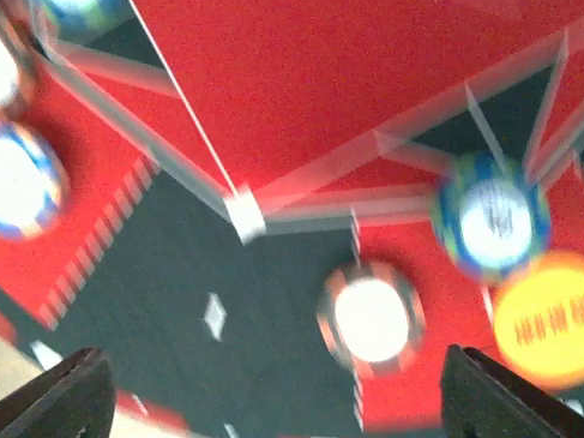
| estimated 3D distance, the point at 553,318 to the point at 397,29 | 12.8 centimetres |
| camera depth of the point at 397,29 | 18.3 centimetres |
| the point at 275,40 vs the point at 493,367 nearer | the point at 493,367 |
| depth of the point at 467,81 | 18.4 centimetres |
| the point at 443,150 to the point at 493,367 straight line | 12.0 centimetres |
| distance from the point at 161,48 to the point at 275,40 | 4.6 centimetres |
| range to the point at 553,318 | 18.7 centimetres |
